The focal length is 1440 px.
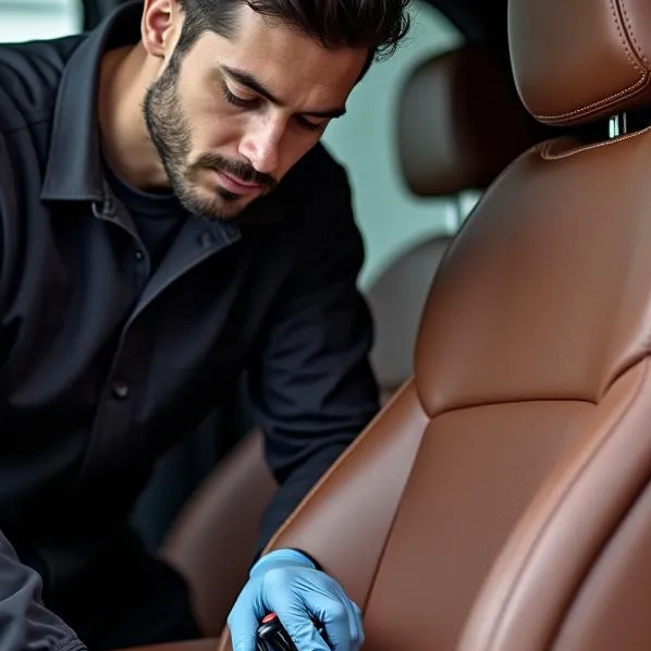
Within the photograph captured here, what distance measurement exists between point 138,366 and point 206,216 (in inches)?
7.9

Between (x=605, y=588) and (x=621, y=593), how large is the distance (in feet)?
0.04

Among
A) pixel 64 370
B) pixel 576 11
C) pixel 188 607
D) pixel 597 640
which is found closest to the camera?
pixel 597 640

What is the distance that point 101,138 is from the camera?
1587 millimetres

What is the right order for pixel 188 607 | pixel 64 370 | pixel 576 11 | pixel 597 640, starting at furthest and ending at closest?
1. pixel 188 607
2. pixel 64 370
3. pixel 576 11
4. pixel 597 640

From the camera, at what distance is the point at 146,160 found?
1.59 meters

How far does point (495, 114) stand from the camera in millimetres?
2017

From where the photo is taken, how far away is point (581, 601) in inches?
40.4

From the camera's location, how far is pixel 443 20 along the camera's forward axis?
2129 mm

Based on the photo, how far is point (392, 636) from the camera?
128cm

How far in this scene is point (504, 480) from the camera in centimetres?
123

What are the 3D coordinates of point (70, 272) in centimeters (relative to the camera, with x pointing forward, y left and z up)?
(155, 28, 6)

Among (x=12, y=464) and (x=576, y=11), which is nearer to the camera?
(x=576, y=11)

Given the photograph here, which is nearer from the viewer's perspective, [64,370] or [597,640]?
[597,640]

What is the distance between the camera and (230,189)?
1477mm

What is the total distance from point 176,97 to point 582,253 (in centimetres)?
47

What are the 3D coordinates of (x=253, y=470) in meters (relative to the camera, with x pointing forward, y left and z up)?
(2.16, 0.11, -0.22)

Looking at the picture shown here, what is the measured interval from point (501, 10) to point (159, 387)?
78 cm

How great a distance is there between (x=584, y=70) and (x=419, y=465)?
1.27ft

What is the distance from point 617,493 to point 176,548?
1.20 metres

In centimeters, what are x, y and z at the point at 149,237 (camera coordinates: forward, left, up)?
(159, 19, 10)

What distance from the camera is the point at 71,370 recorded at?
1.54 m

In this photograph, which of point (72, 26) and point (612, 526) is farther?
point (72, 26)
